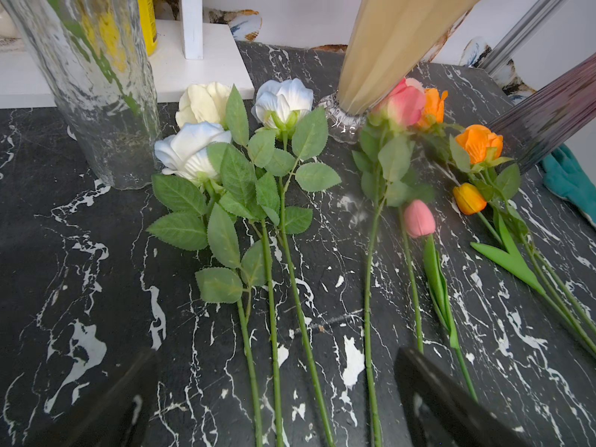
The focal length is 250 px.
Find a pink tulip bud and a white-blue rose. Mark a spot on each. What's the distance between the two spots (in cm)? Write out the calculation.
Pink tulip bud: pixel (419, 223), depth ~ 31.3 cm
White-blue rose: pixel (283, 100), depth ~ 30.8 cm
Offset across the image ~ 22.2 cm
Depth offset = 31.3 - 30.8 = 0.5 cm
Total distance = sqrt(offset across the image**2 + depth offset**2) = sqrt(22.2**2 + 0.5**2) = 22.2 cm
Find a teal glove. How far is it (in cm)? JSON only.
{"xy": [567, 181], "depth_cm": 46.3}
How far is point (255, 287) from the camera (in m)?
0.257
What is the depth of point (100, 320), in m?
0.211
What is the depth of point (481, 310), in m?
0.315
